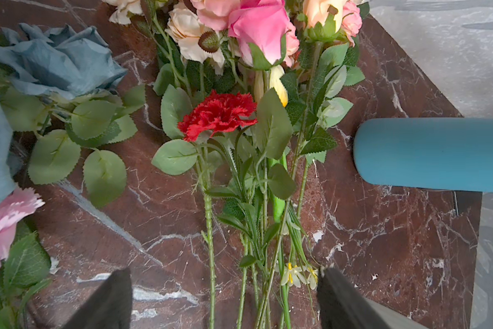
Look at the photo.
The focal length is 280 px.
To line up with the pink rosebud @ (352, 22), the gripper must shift right.
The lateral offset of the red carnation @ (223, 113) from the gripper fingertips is 0.2 centimetres to the left.
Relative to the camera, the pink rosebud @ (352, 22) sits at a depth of 33.8 centimetres.
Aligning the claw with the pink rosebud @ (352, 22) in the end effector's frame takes 15.5 centimetres to the right and 4.0 centimetres up.
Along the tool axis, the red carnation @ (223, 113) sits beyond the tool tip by 14.9 centimetres.
